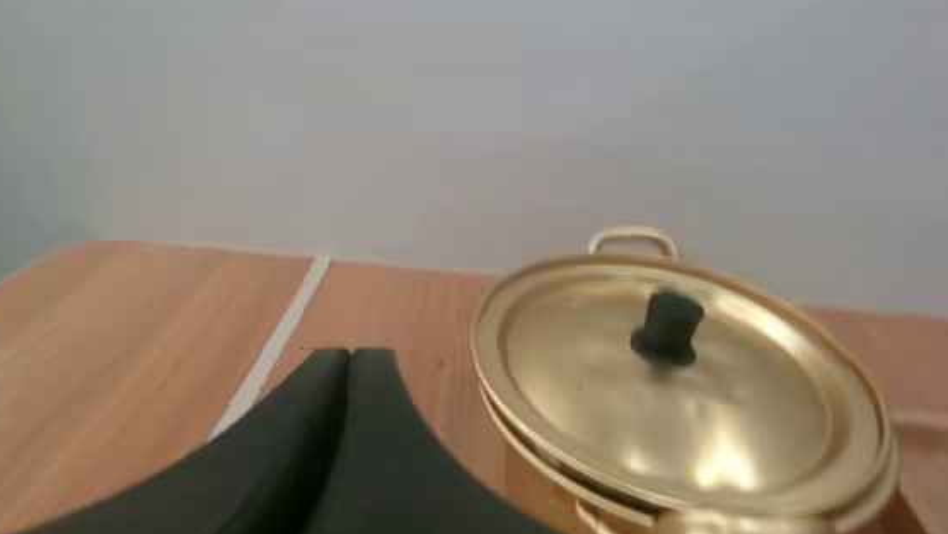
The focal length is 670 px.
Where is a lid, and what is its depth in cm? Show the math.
Pixel: (679, 388)
Edges: (496, 286), (862, 491)
Span in pixels = √((862 − 496)² + (491 − 286)²) = 420 px
Actual span ≈ 16.8 cm
Depth = focal length × actual span / span in pixels = 670 × 16.8 / 420 = 26.8 cm
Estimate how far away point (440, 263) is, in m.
0.512
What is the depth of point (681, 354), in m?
0.276
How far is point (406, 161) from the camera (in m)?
0.483
